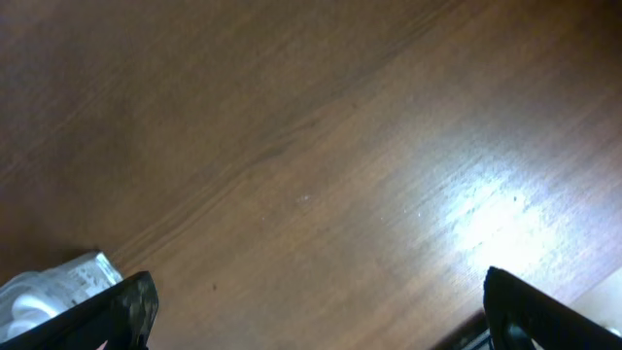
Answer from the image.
where's the white bottle located at (40, 295) from the tool tip, lateral vertical and depth
A: left: 231 mm; down: 135 mm; forward: 128 mm
B: left: 231 mm; up: 135 mm; forward: 128 mm
C: right: 231 mm; down: 135 mm; forward: 128 mm
D: right: 231 mm; up: 135 mm; forward: 128 mm
A
